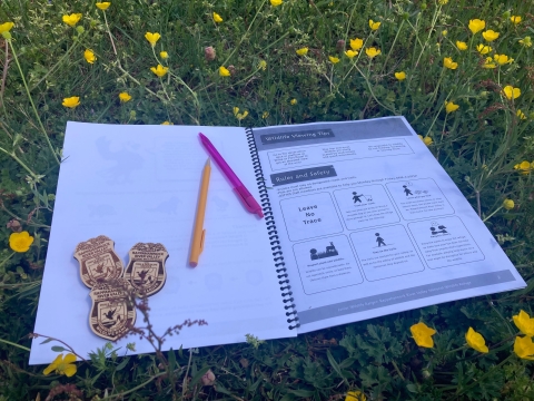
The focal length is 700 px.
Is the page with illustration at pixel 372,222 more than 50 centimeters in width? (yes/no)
No
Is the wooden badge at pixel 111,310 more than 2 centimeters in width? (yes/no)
Yes
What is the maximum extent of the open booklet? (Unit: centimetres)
Roughly 43.1 centimeters
